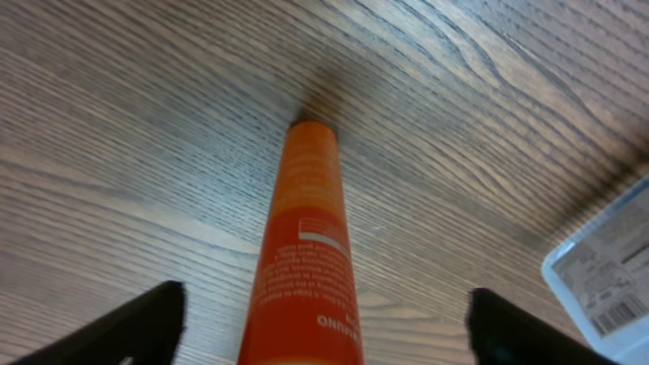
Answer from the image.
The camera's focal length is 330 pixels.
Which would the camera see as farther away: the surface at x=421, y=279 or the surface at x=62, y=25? surface at x=421, y=279
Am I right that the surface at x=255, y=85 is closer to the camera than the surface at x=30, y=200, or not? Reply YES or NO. YES.
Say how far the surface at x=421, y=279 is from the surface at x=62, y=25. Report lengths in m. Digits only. 0.230
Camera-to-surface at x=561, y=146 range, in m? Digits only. 0.168
